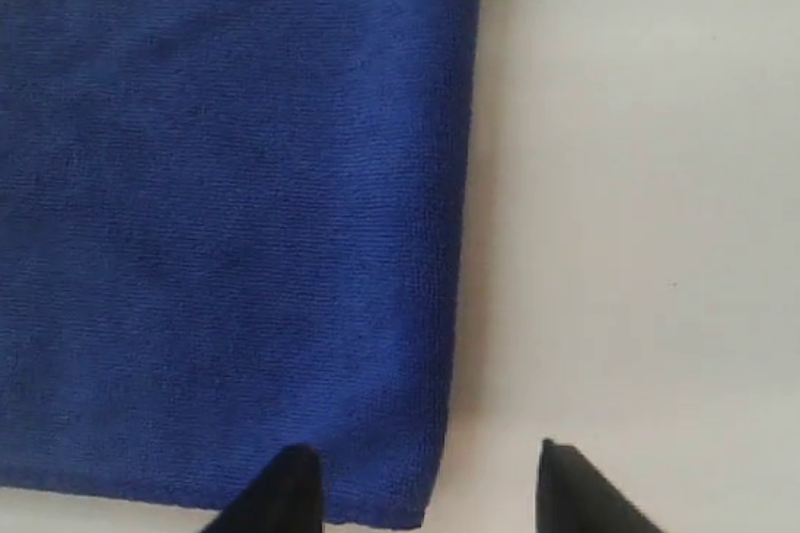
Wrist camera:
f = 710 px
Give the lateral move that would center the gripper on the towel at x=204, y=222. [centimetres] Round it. I'd say 6 centimetres left.
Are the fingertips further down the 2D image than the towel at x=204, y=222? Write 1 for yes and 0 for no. 1.
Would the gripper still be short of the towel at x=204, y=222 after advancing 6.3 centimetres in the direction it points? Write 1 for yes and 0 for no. 1
